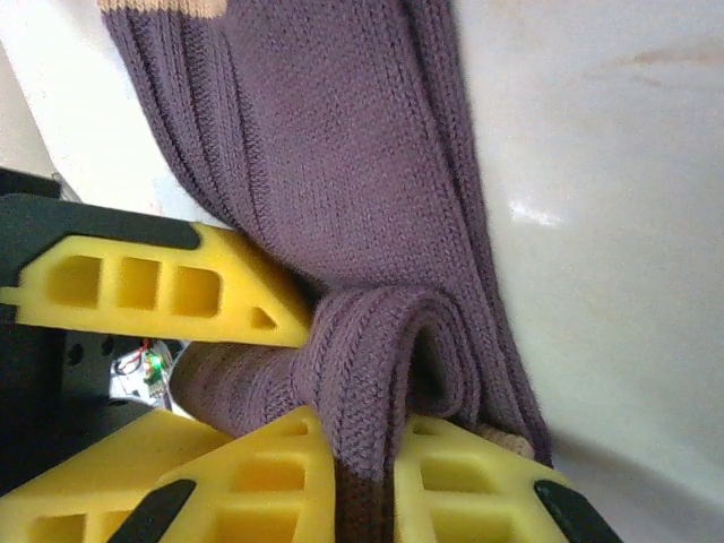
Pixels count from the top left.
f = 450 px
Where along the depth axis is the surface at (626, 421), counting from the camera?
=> 7.2 centimetres.
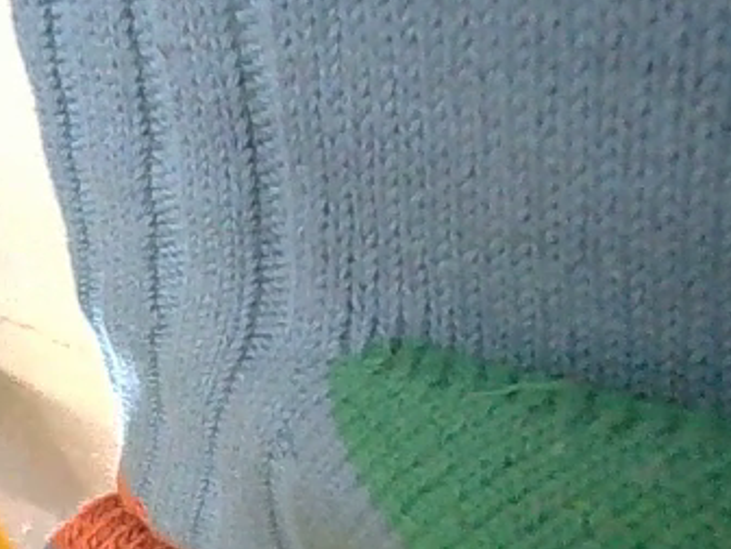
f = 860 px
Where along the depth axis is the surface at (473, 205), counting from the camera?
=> 6.5 centimetres.
